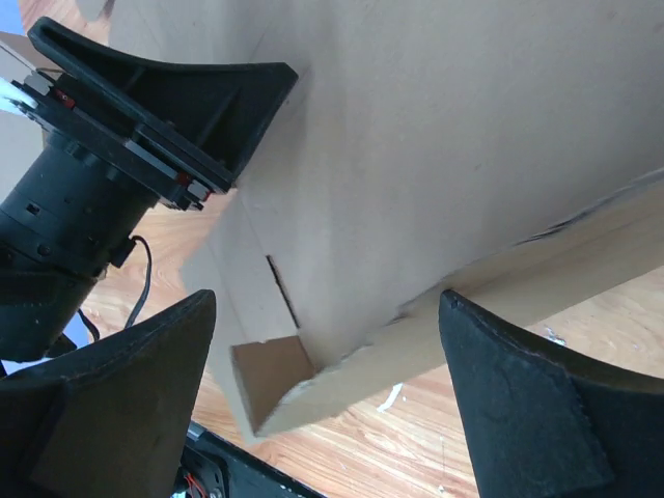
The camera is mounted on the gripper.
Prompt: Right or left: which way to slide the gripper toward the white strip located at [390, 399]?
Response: Right.

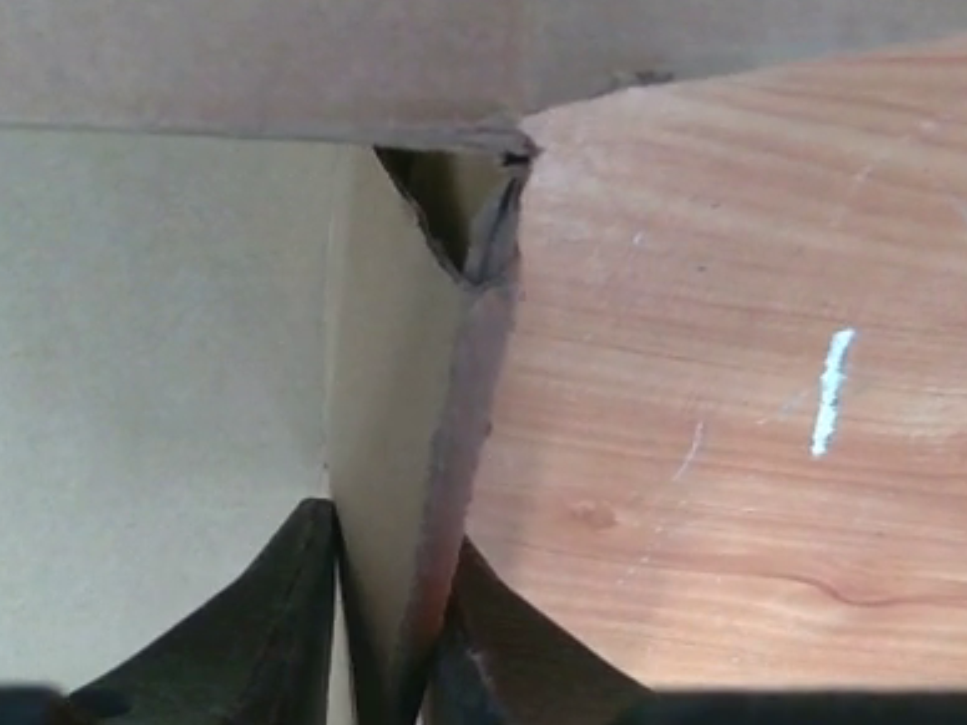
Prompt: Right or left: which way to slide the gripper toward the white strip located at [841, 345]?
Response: Right.

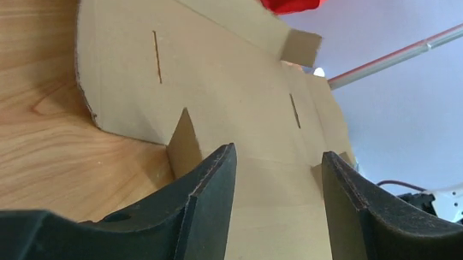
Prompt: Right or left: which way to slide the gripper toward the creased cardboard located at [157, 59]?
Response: Left.

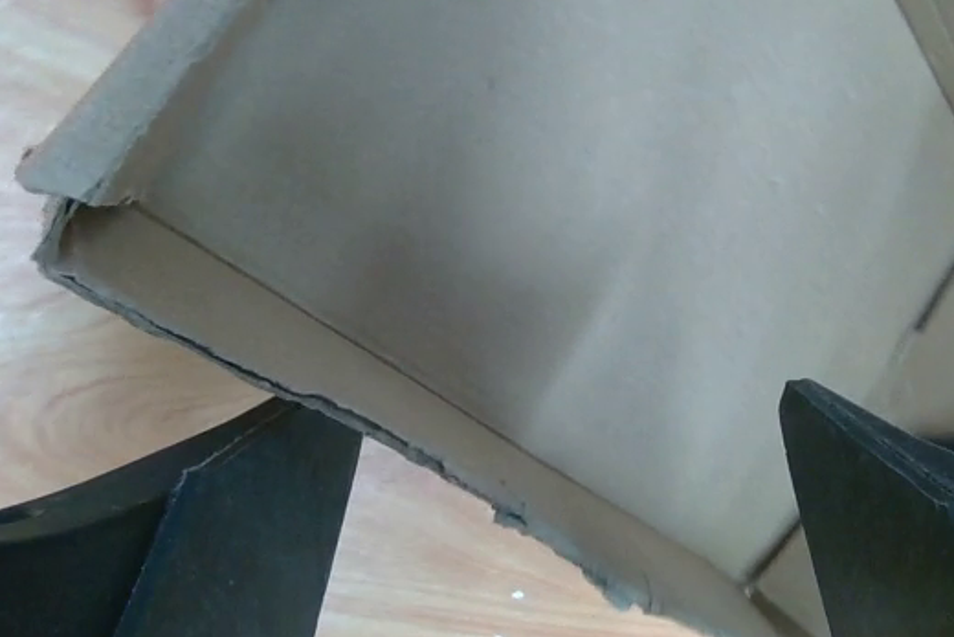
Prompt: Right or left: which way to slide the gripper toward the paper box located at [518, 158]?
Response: Left.

